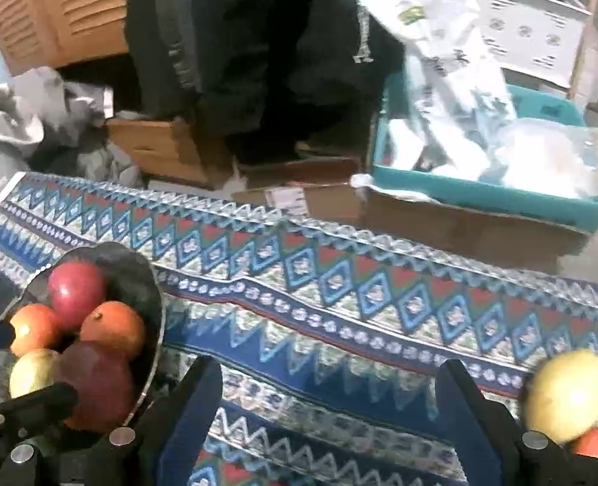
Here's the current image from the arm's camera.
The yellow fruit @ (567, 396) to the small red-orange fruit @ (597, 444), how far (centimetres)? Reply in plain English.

I get 5.8 centimetres.

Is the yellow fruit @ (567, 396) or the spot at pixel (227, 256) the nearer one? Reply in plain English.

The yellow fruit @ (567, 396) is closest.

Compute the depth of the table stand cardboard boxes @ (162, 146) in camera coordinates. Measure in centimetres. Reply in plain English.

Approximately 90.1 centimetres.

